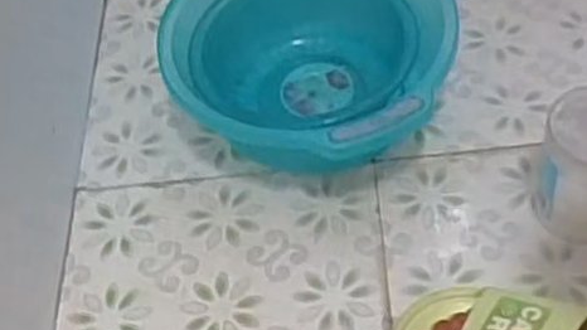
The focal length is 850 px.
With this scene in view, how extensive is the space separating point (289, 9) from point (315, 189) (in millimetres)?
226

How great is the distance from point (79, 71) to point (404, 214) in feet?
1.401

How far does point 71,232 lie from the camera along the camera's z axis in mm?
880

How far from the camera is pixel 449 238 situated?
798 mm

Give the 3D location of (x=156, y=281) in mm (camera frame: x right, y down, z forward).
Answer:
(-129, 110, 819)

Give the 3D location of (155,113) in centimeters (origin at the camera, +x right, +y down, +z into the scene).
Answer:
(-15.3, -5.7, 96.1)

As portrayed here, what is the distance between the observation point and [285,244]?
822 mm

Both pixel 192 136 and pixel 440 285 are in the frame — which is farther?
pixel 192 136

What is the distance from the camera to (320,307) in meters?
0.767

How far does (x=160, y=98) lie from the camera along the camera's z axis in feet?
3.189

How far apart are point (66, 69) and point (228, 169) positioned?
23.9 centimetres

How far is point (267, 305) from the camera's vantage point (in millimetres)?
778

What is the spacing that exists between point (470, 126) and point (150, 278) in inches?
14.10

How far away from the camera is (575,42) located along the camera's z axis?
37.31 inches

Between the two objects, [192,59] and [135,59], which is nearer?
[192,59]

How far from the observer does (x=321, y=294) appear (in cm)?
77.7

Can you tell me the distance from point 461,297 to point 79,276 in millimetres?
369

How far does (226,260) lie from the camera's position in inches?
32.34

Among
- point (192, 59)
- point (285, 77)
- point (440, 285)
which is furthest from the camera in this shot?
point (285, 77)

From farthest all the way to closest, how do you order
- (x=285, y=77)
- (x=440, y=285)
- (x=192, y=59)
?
(x=285, y=77) → (x=192, y=59) → (x=440, y=285)

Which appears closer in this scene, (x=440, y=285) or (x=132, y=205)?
(x=440, y=285)

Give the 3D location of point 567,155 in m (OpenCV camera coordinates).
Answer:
(0.226, -0.008, 0.691)
